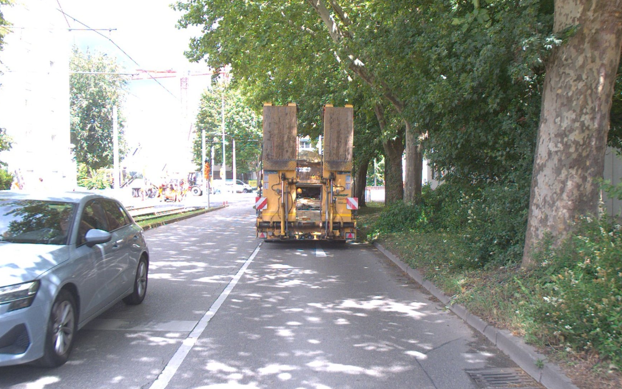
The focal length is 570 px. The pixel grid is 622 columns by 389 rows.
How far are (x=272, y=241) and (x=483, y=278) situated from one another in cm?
889

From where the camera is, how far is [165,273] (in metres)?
10.1

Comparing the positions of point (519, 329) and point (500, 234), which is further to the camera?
point (500, 234)

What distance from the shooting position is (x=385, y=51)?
32.2 ft

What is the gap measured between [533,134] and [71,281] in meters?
5.98

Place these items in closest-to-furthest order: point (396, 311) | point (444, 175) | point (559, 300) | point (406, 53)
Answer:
1. point (559, 300)
2. point (396, 311)
3. point (406, 53)
4. point (444, 175)

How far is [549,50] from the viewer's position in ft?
21.8

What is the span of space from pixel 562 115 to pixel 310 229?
827cm

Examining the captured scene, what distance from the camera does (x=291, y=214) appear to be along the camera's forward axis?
14.0m

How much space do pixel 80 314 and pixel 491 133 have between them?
6156 mm

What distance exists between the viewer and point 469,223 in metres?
8.81

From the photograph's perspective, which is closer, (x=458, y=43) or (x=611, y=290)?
(x=611, y=290)

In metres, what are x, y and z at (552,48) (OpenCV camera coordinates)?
(3.02, -1.74, 7.11)

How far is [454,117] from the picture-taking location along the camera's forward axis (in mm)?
9093

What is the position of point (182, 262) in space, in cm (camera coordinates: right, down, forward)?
(-255, 130, 1148)

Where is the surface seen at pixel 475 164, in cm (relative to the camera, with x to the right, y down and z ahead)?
(286, -50, 994)

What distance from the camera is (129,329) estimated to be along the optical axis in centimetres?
618

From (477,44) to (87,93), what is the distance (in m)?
76.7

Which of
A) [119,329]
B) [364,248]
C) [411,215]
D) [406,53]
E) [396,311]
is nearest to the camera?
[119,329]

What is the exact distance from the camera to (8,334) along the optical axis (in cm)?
465

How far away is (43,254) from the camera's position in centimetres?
515

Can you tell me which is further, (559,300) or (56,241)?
(56,241)

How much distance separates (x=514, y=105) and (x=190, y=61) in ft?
63.8
